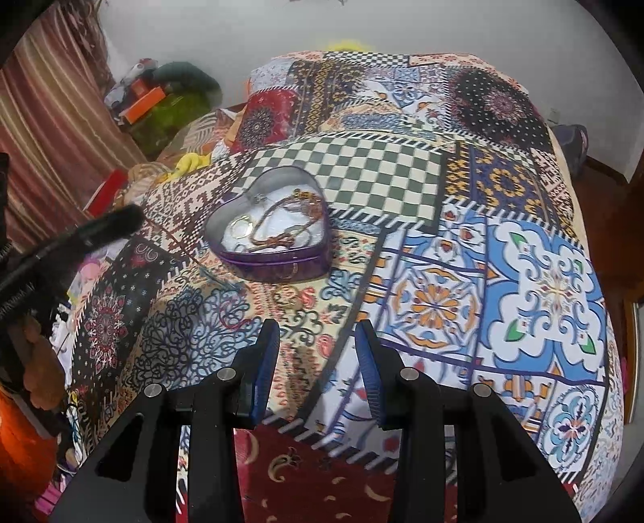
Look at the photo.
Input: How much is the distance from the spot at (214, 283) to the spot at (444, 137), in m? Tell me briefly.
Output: Going straight from the spot at (214, 283) to the spot at (444, 137) covers 0.280 m.
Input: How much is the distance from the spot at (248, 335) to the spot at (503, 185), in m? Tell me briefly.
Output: Going straight from the spot at (248, 335) to the spot at (503, 185) covers 0.264 m.
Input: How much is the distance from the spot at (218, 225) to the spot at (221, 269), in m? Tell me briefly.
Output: Going straight from the spot at (218, 225) to the spot at (221, 269) covers 0.037 m.
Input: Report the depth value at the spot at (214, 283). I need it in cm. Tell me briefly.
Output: From the viewpoint of this photo, the spot at (214, 283) is 19.0 cm away.
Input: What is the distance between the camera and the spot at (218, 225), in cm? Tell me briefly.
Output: The camera is separated from the spot at (218, 225) by 19.0 cm.
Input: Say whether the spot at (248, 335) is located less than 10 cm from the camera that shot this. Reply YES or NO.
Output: NO
